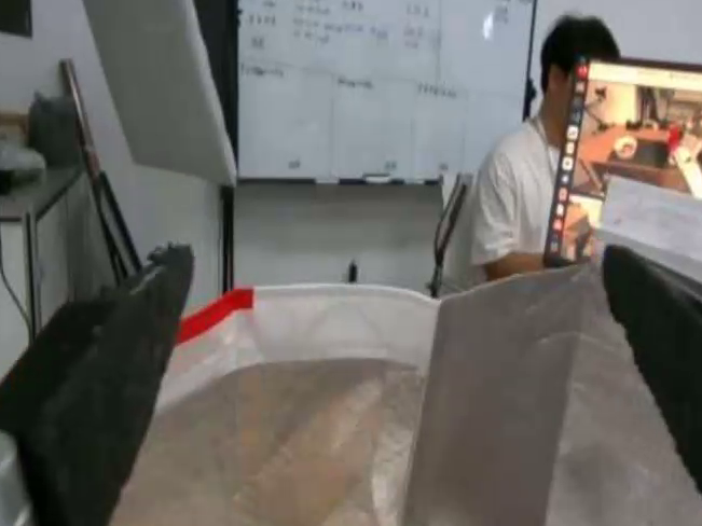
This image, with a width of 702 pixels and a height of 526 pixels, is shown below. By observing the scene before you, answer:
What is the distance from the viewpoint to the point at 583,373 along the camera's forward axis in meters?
0.255

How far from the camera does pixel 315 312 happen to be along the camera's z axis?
28.3 centimetres

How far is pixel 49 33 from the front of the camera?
2.419 m

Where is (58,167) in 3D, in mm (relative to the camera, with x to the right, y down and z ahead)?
(-1220, -300, 2228)

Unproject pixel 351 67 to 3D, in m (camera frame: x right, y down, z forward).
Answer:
(0.002, -0.737, 2.642)

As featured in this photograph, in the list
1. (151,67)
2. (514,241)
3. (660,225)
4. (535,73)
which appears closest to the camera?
(660,225)

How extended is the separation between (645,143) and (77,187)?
2.154 meters

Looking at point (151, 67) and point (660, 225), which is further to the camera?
point (151, 67)

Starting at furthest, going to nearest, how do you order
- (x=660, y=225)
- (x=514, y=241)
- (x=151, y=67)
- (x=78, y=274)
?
(x=78, y=274) > (x=514, y=241) > (x=151, y=67) > (x=660, y=225)

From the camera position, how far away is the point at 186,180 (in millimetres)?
2696

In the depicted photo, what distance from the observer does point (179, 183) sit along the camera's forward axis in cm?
269.6

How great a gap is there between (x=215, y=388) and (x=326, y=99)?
246.4 cm

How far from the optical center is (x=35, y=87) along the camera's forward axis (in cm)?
242.4

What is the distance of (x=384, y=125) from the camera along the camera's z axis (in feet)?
9.048

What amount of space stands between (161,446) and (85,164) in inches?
100.39

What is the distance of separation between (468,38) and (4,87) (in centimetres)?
224.0

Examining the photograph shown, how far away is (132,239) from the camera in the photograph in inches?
105.74

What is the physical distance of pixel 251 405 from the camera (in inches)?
10.89

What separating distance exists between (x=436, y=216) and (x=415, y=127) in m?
0.466

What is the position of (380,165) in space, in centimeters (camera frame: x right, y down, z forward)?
(15.6, -38.8, 278.4)

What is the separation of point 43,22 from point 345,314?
2.656 metres

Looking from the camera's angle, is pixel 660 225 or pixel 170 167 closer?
pixel 660 225

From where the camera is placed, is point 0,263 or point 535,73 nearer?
point 0,263
